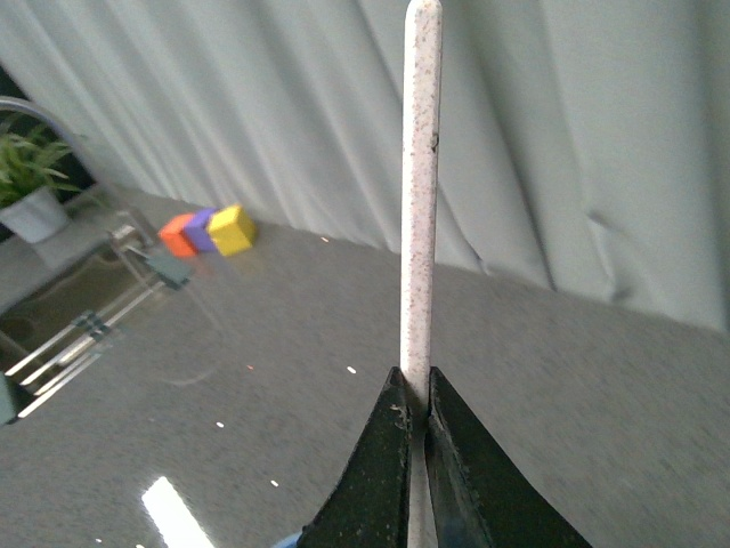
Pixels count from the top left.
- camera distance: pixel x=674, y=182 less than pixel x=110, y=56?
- yes
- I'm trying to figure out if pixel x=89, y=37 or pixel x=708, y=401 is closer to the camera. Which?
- pixel x=708, y=401
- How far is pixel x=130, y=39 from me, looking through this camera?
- 686 mm
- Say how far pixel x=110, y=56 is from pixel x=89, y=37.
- 45 mm
